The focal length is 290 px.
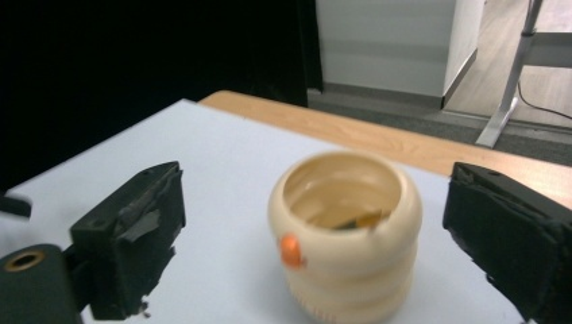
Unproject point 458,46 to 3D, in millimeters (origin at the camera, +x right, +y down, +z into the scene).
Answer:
(933, -623, 1575)

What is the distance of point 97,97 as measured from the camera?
3.634ft

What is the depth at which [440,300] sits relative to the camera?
219mm

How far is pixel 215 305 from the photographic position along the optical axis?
249 mm

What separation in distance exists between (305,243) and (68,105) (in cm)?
120.5

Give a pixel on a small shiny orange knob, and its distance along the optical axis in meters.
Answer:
[290,250], 0.172 meters

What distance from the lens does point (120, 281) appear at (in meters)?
0.063

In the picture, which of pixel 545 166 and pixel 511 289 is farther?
pixel 545 166

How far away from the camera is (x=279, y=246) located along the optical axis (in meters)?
0.183

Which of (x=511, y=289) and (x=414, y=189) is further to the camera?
(x=414, y=189)

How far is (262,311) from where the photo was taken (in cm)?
23.8

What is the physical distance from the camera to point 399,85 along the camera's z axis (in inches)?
67.62

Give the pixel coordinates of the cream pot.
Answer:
(346, 236)

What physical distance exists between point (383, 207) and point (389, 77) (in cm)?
166.8

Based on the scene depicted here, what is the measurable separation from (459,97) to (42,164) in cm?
203.2

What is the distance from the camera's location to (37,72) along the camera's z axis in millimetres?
953

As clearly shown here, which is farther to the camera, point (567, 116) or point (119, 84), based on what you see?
point (567, 116)

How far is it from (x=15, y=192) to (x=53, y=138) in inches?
29.02

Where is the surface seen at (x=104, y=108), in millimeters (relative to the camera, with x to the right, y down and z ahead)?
(-706, -207, 1137)
